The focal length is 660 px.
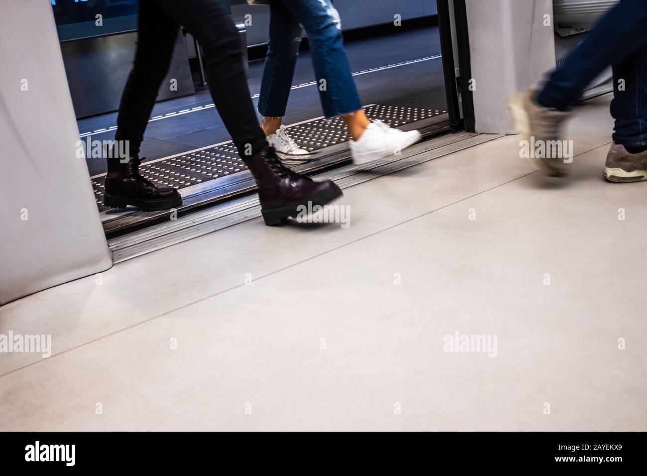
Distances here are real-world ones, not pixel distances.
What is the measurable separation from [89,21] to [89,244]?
2.79 metres

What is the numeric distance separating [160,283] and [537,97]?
1041 millimetres

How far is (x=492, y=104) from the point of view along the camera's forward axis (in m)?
2.31

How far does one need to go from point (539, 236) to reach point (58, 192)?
1.08 meters

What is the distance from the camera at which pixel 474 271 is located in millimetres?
1333

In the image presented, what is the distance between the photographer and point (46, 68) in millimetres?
1414

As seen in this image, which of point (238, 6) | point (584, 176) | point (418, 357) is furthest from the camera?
point (238, 6)

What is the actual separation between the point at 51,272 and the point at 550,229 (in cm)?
115

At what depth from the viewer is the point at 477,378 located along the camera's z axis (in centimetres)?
100

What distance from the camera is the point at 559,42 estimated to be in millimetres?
2596

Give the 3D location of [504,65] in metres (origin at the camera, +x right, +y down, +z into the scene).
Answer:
(0.62, -0.59, 2.24)

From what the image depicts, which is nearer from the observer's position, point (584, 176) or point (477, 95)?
point (584, 176)

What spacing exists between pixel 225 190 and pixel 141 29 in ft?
1.71

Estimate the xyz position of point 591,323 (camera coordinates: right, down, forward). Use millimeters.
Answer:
(447, 143, 1098)

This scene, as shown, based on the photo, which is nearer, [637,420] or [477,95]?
[637,420]

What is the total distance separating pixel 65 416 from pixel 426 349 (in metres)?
0.59

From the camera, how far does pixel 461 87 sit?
2395mm

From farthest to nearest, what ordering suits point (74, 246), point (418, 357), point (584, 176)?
point (584, 176)
point (74, 246)
point (418, 357)

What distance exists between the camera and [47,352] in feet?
4.07

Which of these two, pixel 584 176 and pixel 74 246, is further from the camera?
pixel 584 176

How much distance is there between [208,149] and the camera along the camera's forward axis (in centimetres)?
259

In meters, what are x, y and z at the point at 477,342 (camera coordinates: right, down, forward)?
(0.25, 0.17, 1.08)
